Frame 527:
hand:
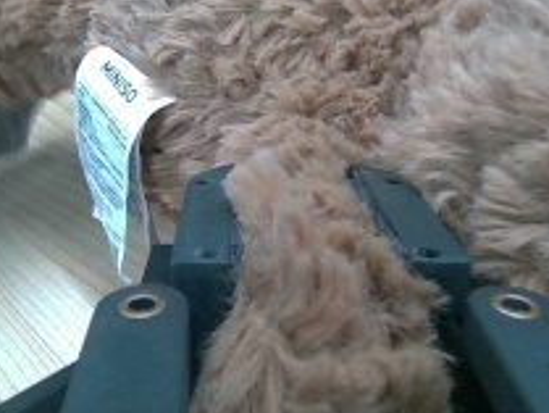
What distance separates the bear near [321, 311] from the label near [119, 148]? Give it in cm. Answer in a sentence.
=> The actual distance between the bear near [321, 311] and the label near [119, 148] is close to 9.1 cm.
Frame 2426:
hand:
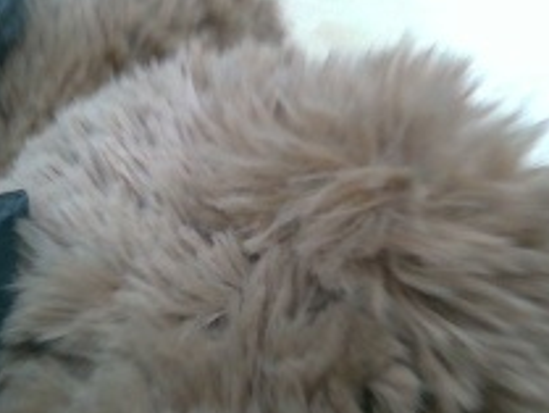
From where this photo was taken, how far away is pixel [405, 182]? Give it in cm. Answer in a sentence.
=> The z-distance from the camera to pixel [405, 182] is 6.7 cm.
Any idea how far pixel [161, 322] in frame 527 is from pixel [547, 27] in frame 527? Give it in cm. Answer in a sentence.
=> The direct distance between pixel [161, 322] in frame 527 and pixel [547, 27] in frame 527 works out to 7.3 cm.
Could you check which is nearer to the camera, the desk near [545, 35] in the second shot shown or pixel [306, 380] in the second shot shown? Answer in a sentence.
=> Between the desk near [545, 35] in the second shot shown and pixel [306, 380] in the second shot shown, the one that comes first in depth is pixel [306, 380] in the second shot shown.
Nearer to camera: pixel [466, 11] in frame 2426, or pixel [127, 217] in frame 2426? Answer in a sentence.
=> Between pixel [466, 11] in frame 2426 and pixel [127, 217] in frame 2426, the lens is nearest to pixel [127, 217] in frame 2426.
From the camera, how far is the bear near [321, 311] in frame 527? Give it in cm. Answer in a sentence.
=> The z-distance from the camera to the bear near [321, 311] in frame 527 is 7.1 cm.
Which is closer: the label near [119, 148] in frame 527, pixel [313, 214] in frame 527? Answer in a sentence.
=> Of the label near [119, 148] in frame 527 and pixel [313, 214] in frame 527, nearest the camera position is pixel [313, 214] in frame 527.
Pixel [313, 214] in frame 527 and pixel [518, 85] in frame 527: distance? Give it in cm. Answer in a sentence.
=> The distance of pixel [313, 214] in frame 527 from pixel [518, 85] in frame 527 is about 3.5 cm.
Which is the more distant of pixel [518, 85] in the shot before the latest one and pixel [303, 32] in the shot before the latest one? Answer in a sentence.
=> Depth comparison of pixel [518, 85] in the shot before the latest one and pixel [303, 32] in the shot before the latest one: the farther is pixel [303, 32] in the shot before the latest one.
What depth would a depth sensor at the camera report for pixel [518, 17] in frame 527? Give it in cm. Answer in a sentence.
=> Pixel [518, 17] in frame 527 appears at a camera distance of 9.4 cm.
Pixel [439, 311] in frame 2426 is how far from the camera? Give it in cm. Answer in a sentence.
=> The z-distance from the camera to pixel [439, 311] in frame 2426 is 6.5 cm.
